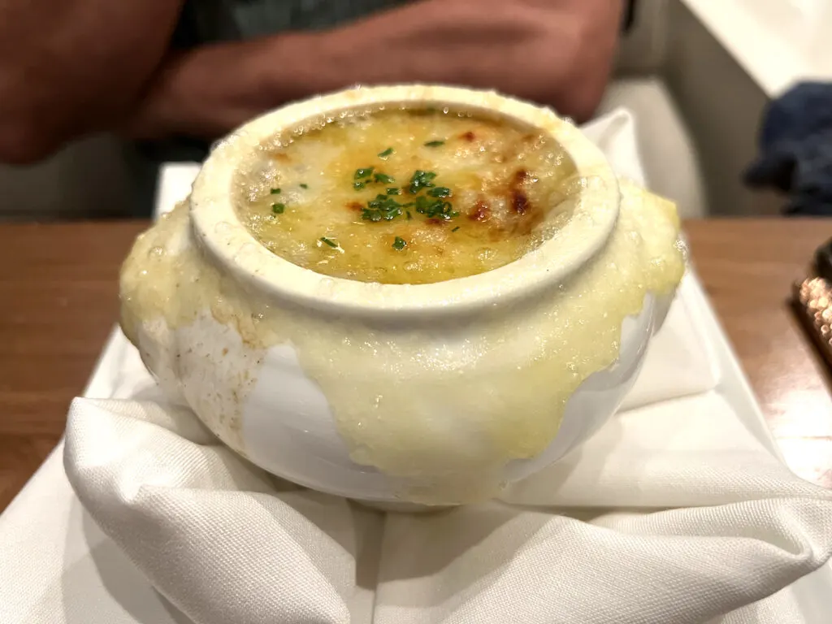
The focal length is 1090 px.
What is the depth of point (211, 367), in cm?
26.4
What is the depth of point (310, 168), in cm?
31.1
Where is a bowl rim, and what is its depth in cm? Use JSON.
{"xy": [403, 298], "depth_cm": 24.7}
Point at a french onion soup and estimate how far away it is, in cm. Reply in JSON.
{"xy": [406, 196], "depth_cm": 30.0}
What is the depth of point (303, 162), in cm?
31.4
